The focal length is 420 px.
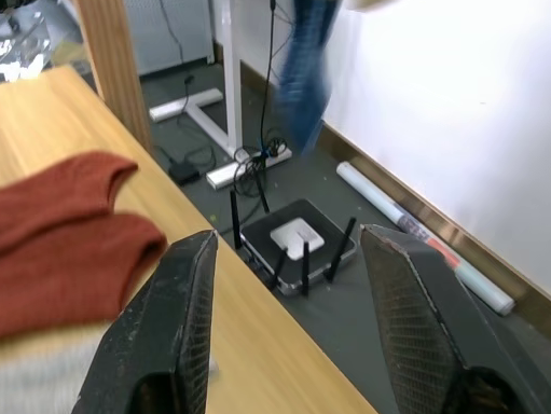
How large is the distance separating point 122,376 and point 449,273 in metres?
0.056

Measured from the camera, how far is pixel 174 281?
74 millimetres

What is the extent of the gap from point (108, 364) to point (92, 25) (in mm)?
473

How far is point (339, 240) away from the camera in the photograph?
1.147 meters

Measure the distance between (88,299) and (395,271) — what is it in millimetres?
251

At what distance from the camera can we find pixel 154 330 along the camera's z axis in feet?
0.216

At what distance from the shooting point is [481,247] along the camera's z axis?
1167 millimetres

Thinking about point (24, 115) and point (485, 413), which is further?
point (24, 115)

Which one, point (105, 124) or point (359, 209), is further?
point (359, 209)

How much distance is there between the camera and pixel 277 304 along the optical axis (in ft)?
0.980

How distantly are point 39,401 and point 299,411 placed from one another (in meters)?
0.151

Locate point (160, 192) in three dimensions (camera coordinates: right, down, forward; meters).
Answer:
(-0.102, -0.013, 0.366)

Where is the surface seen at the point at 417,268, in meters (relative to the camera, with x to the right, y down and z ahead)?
(0.025, 0.011, 0.076)

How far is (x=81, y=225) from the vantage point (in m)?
0.325

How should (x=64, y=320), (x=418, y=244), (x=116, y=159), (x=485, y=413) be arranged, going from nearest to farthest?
(x=485, y=413)
(x=418, y=244)
(x=64, y=320)
(x=116, y=159)

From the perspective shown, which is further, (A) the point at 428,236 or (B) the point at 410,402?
(A) the point at 428,236

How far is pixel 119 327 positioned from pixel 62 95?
0.504 m

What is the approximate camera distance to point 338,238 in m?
1.152

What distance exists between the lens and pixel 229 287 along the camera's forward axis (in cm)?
30.8

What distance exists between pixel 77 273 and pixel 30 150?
0.190 meters

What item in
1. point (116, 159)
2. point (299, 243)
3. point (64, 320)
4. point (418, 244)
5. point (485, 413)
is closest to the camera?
point (485, 413)

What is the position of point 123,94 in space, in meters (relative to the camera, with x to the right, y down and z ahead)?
(-0.191, -0.141, 0.513)

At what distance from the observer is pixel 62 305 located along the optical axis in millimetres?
274
